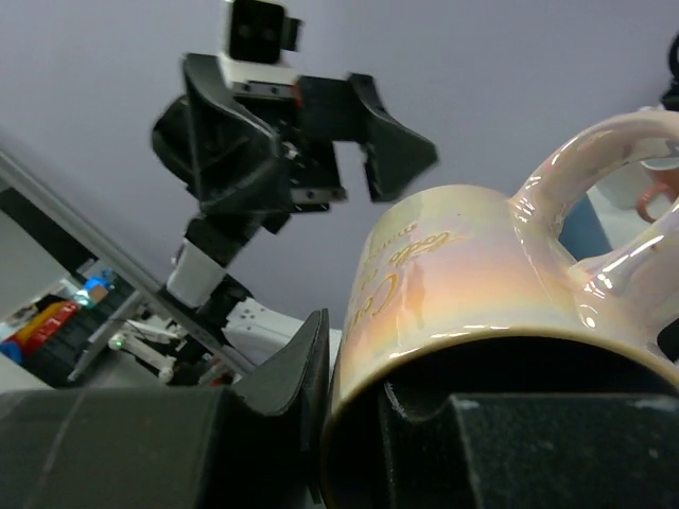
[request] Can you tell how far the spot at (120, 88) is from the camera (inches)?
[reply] 26.3 inches
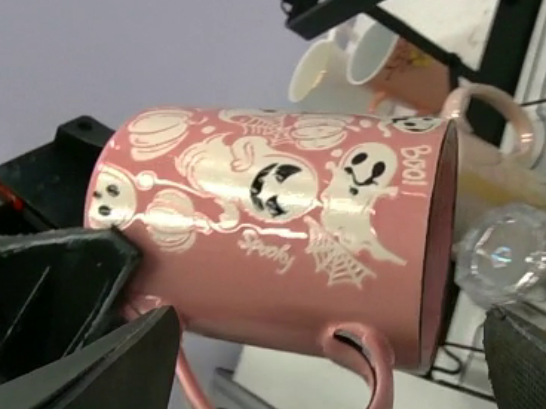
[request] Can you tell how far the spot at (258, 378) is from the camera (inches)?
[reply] 30.2 inches
